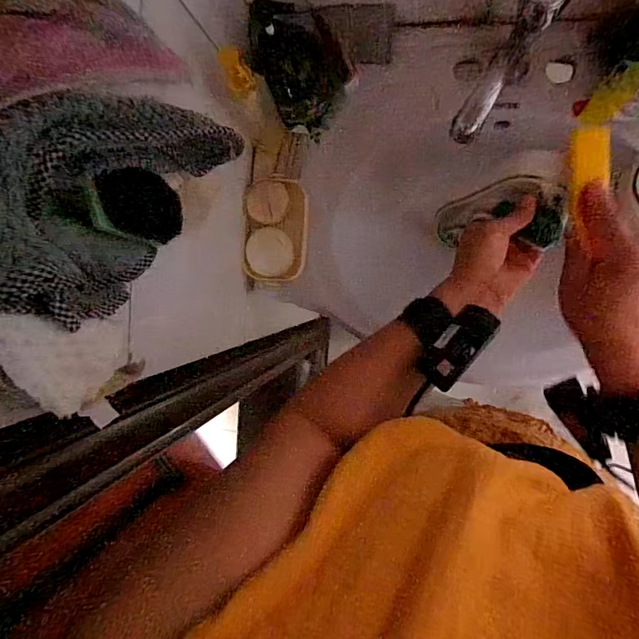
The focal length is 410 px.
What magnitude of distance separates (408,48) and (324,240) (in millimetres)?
242

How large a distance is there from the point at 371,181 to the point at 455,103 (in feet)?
0.438

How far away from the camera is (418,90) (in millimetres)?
501

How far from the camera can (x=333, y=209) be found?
0.540 metres

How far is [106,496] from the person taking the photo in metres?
0.339

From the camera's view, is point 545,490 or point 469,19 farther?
point 469,19

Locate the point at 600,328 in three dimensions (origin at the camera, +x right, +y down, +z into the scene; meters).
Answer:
(0.230, 0.008, 0.336)

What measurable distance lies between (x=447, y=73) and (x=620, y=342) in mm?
361

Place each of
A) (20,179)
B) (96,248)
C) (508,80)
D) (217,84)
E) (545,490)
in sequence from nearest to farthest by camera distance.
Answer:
(20,179)
(96,248)
(545,490)
(217,84)
(508,80)

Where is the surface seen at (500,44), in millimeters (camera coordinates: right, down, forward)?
(204, -309, 461)

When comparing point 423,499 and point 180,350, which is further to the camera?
point 180,350

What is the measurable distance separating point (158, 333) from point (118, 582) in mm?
219

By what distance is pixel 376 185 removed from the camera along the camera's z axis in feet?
1.793

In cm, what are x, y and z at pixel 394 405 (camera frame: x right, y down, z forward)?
(6.1, 7.0, 33.3)

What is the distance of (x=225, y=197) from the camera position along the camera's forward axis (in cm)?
48.7

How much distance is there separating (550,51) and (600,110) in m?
0.088

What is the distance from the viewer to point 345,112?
512 mm

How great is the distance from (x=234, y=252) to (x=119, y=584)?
362 millimetres

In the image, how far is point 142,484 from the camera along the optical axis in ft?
1.280

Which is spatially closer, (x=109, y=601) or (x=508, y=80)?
(x=109, y=601)

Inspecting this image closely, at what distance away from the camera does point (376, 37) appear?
47.0 centimetres

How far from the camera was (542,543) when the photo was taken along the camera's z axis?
0.222 m

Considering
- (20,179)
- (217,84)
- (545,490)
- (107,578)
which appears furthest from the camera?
(217,84)
